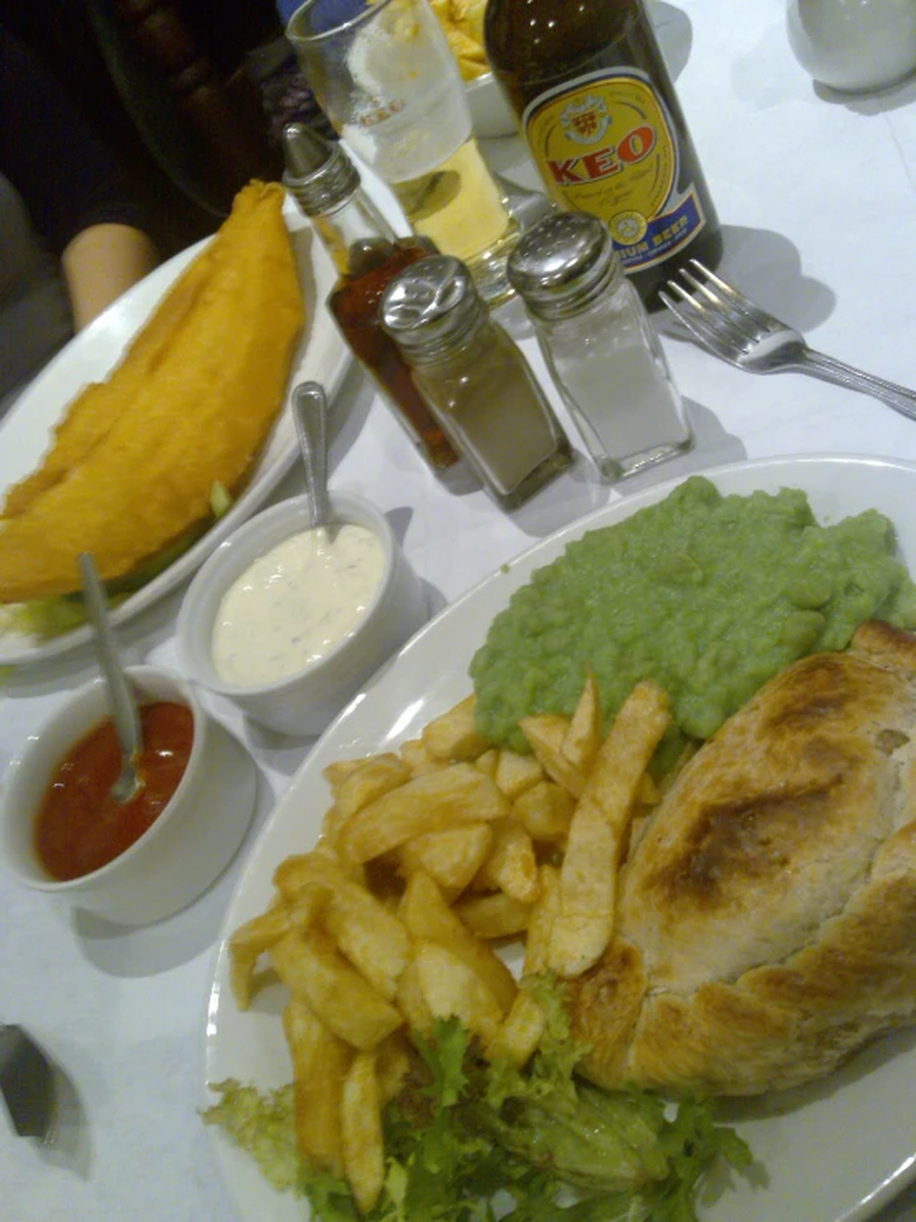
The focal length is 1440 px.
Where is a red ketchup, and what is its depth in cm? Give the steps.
Position in the image: (91, 802)
Opposite edges: (43, 865), (187, 708)
Size in the image = √((187 − 43)² + (865 − 708)²) = 213 px
Real size ≈ 7.1 cm
Depth = focal length × real size / size in the image = 1440 × 7.1 / 213 = 48.0 cm
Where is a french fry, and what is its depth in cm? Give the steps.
Position in the image: (604, 834)
Opposite edges: (564, 976), (647, 682)
Size in the image = √((647 − 564)² + (976 − 682)²) = 305 px
Real size ≈ 8.4 cm
Depth = focal length × real size / size in the image = 1440 × 8.4 / 305 = 39.7 cm
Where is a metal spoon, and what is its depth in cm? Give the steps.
Position in the image: (113, 682)
Opposite edges: (86, 553), (136, 791)
Size in the image = √((136 − 86)² + (791 − 553)²) = 243 px
Real size ≈ 8.3 cm
Depth = focal length × real size / size in the image = 1440 × 8.3 / 243 = 49.2 cm
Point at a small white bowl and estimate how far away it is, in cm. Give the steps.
Position in the image: (341, 662)
Opposite edges: (192, 678), (407, 563)
Size in the image = √((407 − 192)² + (678 − 563)²) = 244 px
Real size ≈ 8.4 cm
Depth = focal length × real size / size in the image = 1440 × 8.4 / 244 = 49.6 cm
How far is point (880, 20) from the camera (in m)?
0.540
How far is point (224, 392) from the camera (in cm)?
57.7
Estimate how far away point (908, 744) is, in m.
0.363
